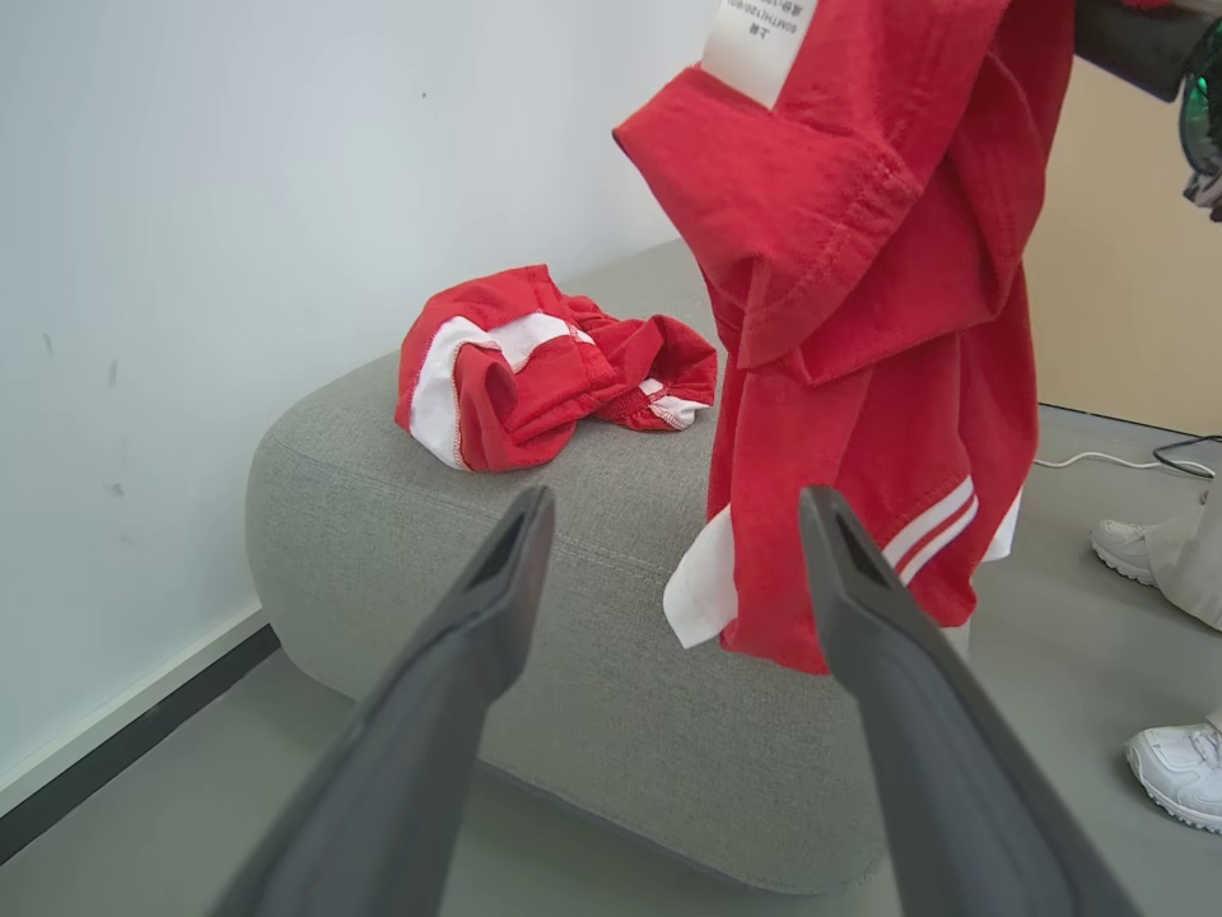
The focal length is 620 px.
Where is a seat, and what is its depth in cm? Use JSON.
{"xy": [428, 562], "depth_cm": 41.5}
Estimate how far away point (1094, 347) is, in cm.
136.5
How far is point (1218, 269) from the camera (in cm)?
119.4
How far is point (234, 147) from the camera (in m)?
0.508
